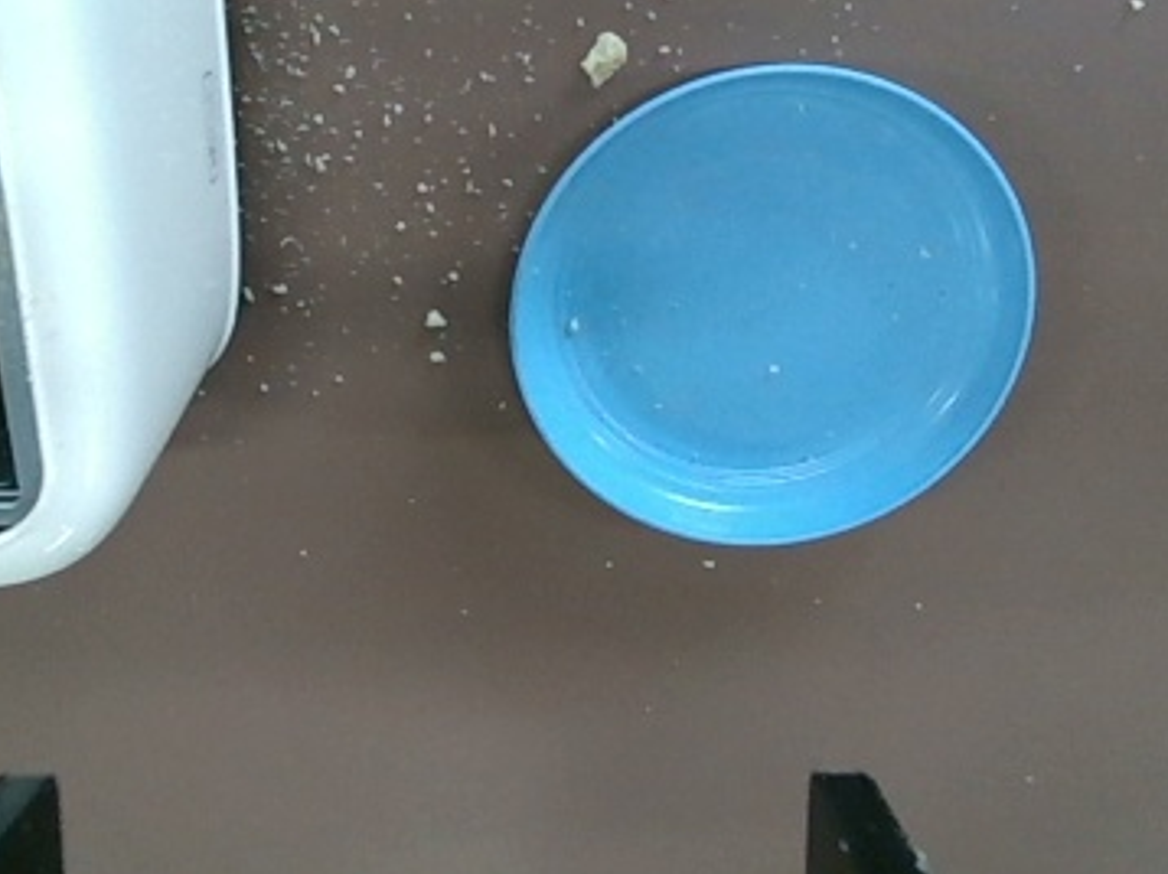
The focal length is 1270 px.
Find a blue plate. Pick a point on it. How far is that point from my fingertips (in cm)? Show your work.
Where the fingertips would meet: at (440, 800), depth ≈ 16.4 cm
Blue plate: at (774, 295), depth ≈ 49.4 cm
Ahead = object depth − fingertip depth = 49.4 − 16.4 = 33.0 cm
Right of the fingertips ≈ 11.0 cm
Down from the fingertips ≈ -7.3 cm
Total distance = √(ahead² + right² + down²) = √(33.0² + 11.0² + (-7.3)²) = 35.5 cm
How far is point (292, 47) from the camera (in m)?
0.46
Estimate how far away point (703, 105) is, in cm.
45.5
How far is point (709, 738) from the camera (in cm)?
59.1
